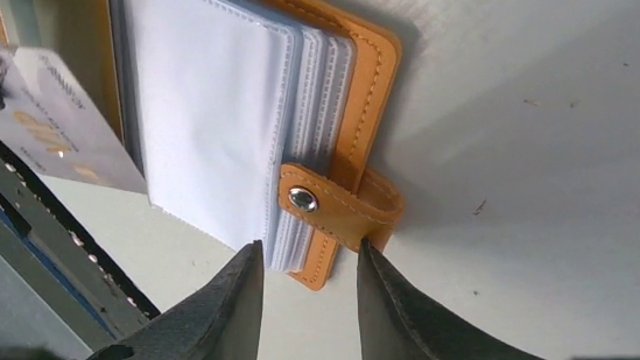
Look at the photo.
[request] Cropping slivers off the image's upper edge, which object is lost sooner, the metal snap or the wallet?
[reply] the wallet
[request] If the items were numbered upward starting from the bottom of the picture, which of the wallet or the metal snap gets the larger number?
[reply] the wallet
